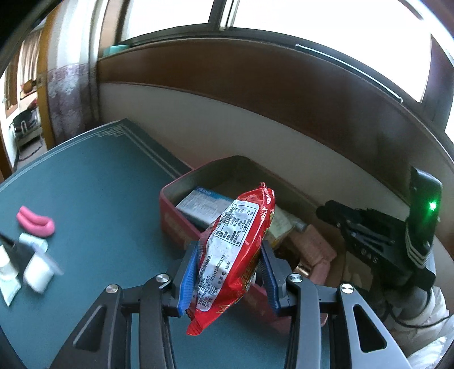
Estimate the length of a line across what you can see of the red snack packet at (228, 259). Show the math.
Real span ~ 3.6 cm
Edges: (199, 250), (256, 268)
Apparent span = sqrt((256 - 199)**2 + (268 - 250)**2) = 60 px
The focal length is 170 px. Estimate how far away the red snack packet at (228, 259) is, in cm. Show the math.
Distance = focal length * real span / apparent span = 170 * 3.6 / 60 = 10.2 cm
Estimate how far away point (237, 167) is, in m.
0.31
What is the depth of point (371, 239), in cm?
12.9
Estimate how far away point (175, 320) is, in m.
0.15
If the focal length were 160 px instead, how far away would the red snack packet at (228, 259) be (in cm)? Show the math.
Distance = focal length * real span / apparent span = 160 * 3.6 / 60 = 9.6 cm
